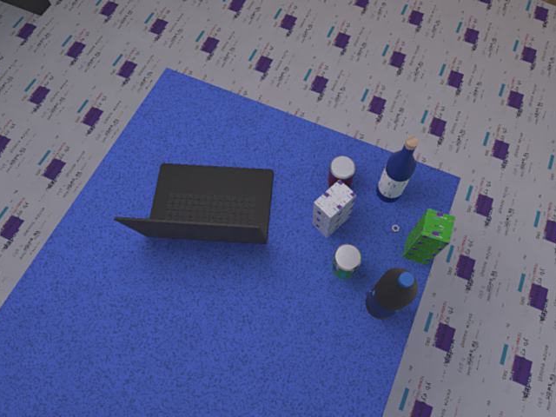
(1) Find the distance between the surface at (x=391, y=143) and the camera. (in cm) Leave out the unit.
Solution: 241
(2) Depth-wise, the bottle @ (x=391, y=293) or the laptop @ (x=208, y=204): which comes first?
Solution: bottle
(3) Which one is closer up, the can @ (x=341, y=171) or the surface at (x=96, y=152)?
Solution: can @ (x=341, y=171)
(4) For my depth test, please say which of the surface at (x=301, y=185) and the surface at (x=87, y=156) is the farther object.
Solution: surface at (x=87, y=156)
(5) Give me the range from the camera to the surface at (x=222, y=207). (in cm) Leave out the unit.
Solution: 130
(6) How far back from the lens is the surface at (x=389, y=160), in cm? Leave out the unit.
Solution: 113
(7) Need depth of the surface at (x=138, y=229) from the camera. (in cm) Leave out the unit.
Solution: 118
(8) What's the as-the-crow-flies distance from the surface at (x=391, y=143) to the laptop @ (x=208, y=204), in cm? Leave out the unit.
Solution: 145
